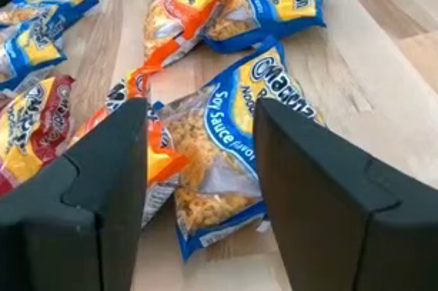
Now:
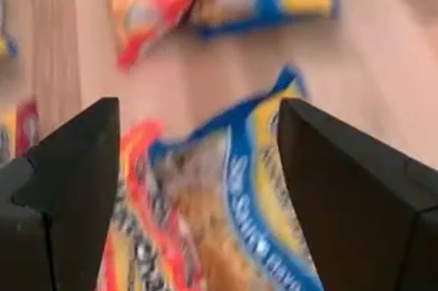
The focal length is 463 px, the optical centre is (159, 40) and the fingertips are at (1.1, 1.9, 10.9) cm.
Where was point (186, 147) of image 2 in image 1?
[183, 98]
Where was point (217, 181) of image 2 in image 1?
[201, 108]
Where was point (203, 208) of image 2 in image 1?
[186, 124]
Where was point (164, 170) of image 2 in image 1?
[164, 112]
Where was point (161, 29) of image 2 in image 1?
[181, 40]
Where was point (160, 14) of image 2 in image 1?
[181, 28]
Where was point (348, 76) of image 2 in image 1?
[330, 69]
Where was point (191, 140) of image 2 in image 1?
[188, 95]
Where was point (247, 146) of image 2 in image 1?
[230, 86]
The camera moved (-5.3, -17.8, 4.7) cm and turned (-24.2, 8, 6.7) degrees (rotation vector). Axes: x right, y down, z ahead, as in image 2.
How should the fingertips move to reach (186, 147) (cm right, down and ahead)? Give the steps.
In image 1: (183, 98)
Lens distortion: small
Without the rotation = (183, 98) rotated by (24.2, -8, -6.7) degrees = (112, -101)
Disparity in y = -101 − 147 = -248 px
Pixels from centre = -101 − 40 = -141 px
Depth = (focal length × move down − pixels from centre × move ahead) ÷ disparity = (463 × (-17.8) − (-141) × 4.7) ÷ (-248) = (-8241.4 − (-662.7)) ÷ (-248) = -7578.7 ÷ (-248) = 30.6 cm
Right of the camera = (x − centre x) × depth ÷ focal length = (186 − 159) × 30.6 ÷ 463 = 1.8 cm
Down from the camera = (y − centre y) × depth ÷ focal length = (147 − 40) × 30.6 ÷ 463 = 7.1 cm
From the fingertips = (right, down, depth) − fingertips = (1.8, 7.1, 30.6) − (1.1, 1.9, 10.9) = (0.7, 5.2, 19.7) cm
If I closed now, would that point be between the fingertips? no
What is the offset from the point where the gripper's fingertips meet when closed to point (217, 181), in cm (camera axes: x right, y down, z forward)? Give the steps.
In image 1: (201, 108)
Lens distortion: small
Without the rotation = (201, 108) rotated by (24.2, -8, -6.7) degrees = (132, -93)
Disparity in y = -93 − 181 = -274 px
Pixels from centre = -93 − 40 = -133 px
Depth = (focal length × move down − pixels from centre × move ahead) ÷ disparity = (463 × (-17.8) − (-133) × 4.7) ÷ (-274) = (-8241.4 − (-625.1)) ÷ (-274) = -7616.3 ÷ (-274) = 27.8 cm
Right of the camera = (x − centre x) × depth ÷ focal length = (217 − 159) × 27.8 ÷ 463 = 3.5 cm
Down from the camera = (y − centre y) × depth ÷ focal length = (181 − 40) × 27.8 ÷ 463 = 8.5 cm
From the fingertips = (right, down, depth) − fingertips = (3.5, 8.5, 27.8) − (1.1, 1.9, 10.9) = (2.4, 6.6, 16.9) cm
If I closed now, would that point be between the fingertips? no
